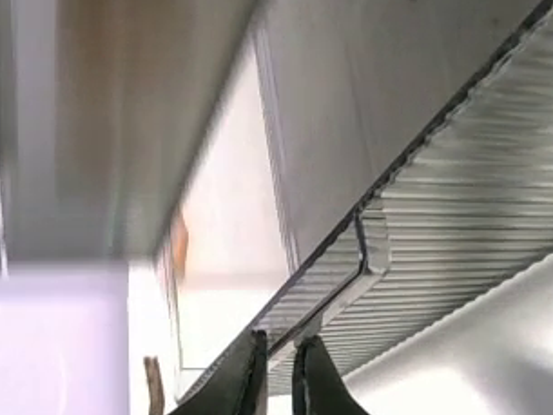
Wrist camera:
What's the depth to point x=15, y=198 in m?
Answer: 0.196
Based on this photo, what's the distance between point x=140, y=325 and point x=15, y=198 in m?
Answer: 0.516
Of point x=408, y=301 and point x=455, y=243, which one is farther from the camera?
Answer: point x=408, y=301
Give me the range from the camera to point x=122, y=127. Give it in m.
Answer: 0.170
